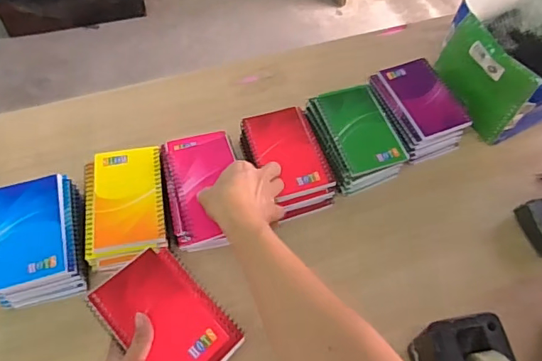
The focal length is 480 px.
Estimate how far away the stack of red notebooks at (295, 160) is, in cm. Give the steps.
Opposite edges: (264, 113), (310, 212)
True span ≈ 15.2 cm
Span in pixels = sqrt((310 - 264)^2 + (212 - 113)^2) = 109 px
Depth = focal length * true span / span in pixels = 480 * 15.2 / 109 = 66.9 cm
